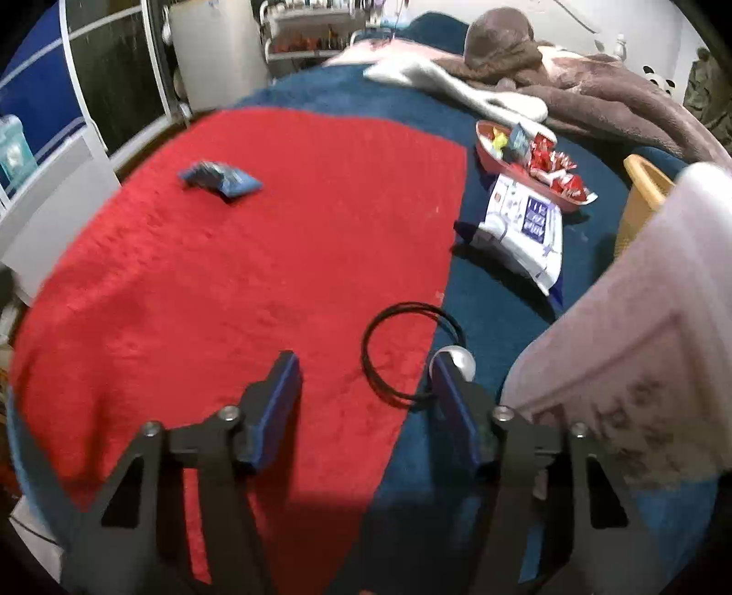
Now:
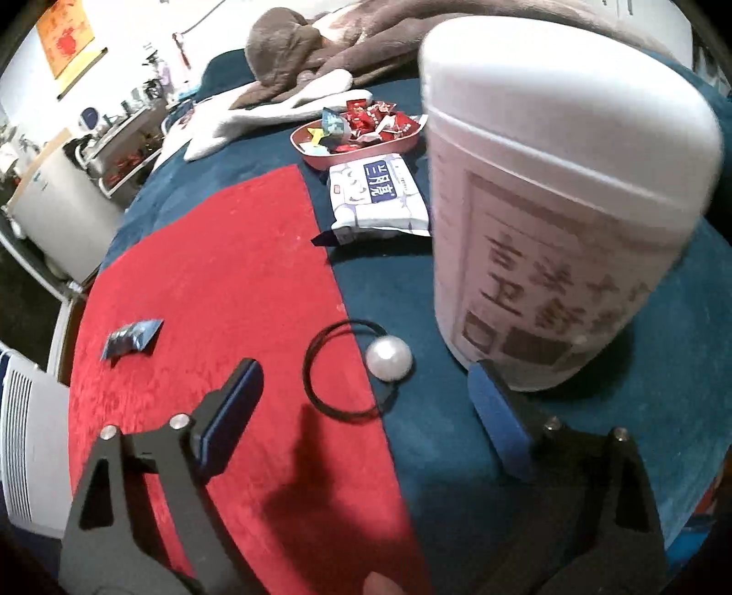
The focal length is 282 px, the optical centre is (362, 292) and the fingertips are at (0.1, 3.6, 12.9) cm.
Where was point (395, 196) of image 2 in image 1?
[541, 242]
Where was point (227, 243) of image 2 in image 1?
[367, 168]
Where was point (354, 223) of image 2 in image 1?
[500, 236]
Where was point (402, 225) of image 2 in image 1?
[533, 270]
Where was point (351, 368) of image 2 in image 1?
[415, 351]
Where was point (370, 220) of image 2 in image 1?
[514, 245]
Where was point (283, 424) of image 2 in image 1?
[321, 355]
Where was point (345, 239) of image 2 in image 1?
[477, 242]
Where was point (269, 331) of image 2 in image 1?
[361, 270]
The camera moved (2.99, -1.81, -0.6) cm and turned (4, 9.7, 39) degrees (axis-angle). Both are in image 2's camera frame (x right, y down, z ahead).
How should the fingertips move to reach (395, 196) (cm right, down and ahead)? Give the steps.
Same point in image 1: (541, 242)
Lens distortion: too large to triangulate
Depth by eye ≈ 21.0 cm
Right of the camera ≈ 2.6 cm
Down from the camera ≈ -7.5 cm
Offset = (right, down, depth) - fingertips = (2.6, -7.5, 21.0) - (0.1, 3.6, 12.9) = (2.5, -11.1, 8.1) cm
Between the fingers? no
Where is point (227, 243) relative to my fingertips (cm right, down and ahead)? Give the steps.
Same point in image 1: (367, 168)
Lens distortion: too large to triangulate
Depth by eye ≈ 25.3 cm
Right of the camera ≈ -13.3 cm
Down from the camera ≈ -4.9 cm
Offset = (right, down, depth) - fingertips = (-13.3, -4.9, 25.3) - (0.1, 3.6, 12.9) = (-13.4, -8.5, 12.4) cm
Between the fingers? no
